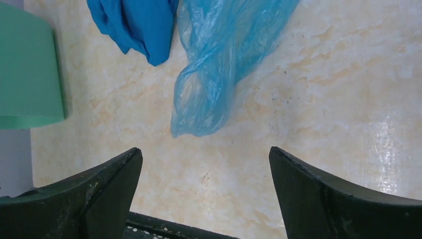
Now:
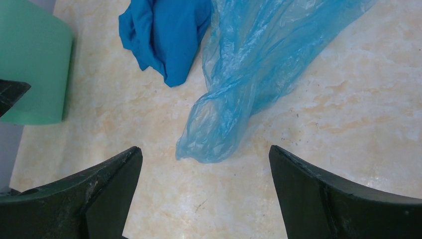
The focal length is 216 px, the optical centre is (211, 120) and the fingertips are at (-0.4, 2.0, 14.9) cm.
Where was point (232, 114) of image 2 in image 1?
[216, 83]
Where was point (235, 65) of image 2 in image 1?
[206, 33]
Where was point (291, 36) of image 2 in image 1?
out of view
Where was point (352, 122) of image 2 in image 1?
[341, 69]
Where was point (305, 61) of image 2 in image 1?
[285, 13]
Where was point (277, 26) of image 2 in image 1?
out of view
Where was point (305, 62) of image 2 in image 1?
[286, 13]
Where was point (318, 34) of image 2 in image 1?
out of view
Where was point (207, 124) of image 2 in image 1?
[193, 98]
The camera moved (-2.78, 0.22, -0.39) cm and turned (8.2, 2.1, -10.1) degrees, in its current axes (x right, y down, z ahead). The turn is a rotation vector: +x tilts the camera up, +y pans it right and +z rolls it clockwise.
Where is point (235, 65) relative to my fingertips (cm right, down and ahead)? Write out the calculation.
In image 1: (206, 33)
Lens distortion: small
With the camera's turn undone = (206, 33) rotated by (-8.2, -2.1, 10.1) degrees = (211, 67)
Disparity in x = 211 - 235 = -24 px
Pixels from centre = 211 - 211 = 0 px
Depth = (focal length × move right - pixels from centre × move ahead) / disparity = (216 × (-2.78) - 0 × (-0.39)) / (-24) = (-600.48 - 0) / (-24) = -600.48 / (-24) = 25.0 cm
Right of the camera = (x - centre x) × depth / focal length = (235 - 211) × 25.0 / 216 = 2.8 cm
Down from the camera = (y - centre y) × depth / focal length = (65 - 120) × 25.0 / 216 = -6.4 cm
From the fingertips = (right, down, depth) - fingertips = (2.8, -6.4, 25.0) - (-0.4, 2.0, 14.9) = (3.2, -8.4, 10.1) cm
Between the fingers? no
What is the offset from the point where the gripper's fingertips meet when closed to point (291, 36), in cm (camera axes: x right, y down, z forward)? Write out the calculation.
In image 1: out of view, so can't triangulate
Estimated depth ≈ 24.3 cm
Right of the camera ≈ 9.1 cm
Down from the camera ≈ -9.6 cm
From the fingertips = (right, down, depth) - fingertips = (9.1, -9.6, 24.3) - (-0.4, 2.0, 14.9) = (9.5, -11.6, 9.4) cm
Between the fingers? no
